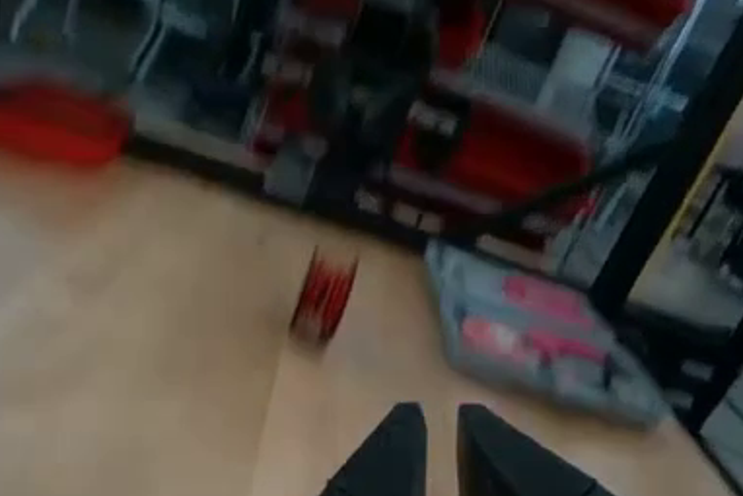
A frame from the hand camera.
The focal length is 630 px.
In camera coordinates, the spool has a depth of 47 cm.
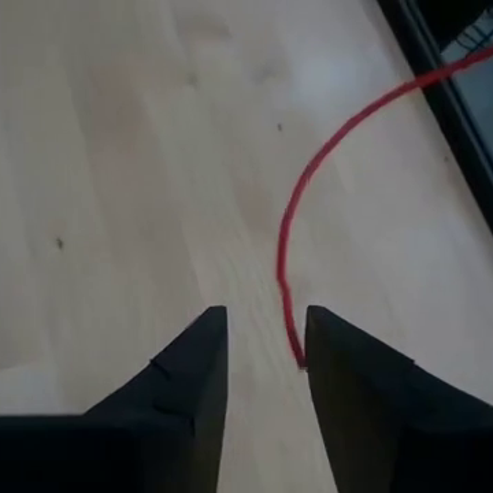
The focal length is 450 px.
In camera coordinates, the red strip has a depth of 39 cm.
